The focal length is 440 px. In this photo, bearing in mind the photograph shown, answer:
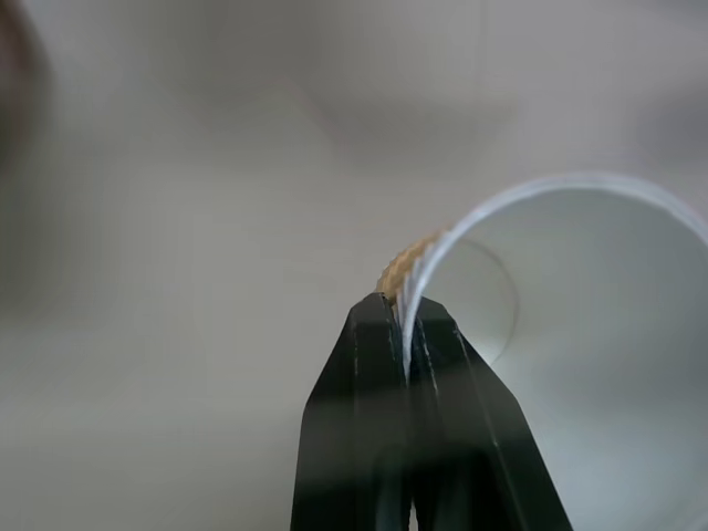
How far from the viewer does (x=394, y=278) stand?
0.084 meters

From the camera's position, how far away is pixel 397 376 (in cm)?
6.4

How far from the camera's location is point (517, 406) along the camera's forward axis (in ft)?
0.209

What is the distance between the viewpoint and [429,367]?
6.5cm

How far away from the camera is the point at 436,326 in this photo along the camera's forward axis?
0.072 meters

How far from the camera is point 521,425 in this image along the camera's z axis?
0.205 feet

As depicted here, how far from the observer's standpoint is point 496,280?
0.136 m

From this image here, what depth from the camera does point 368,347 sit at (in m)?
0.068
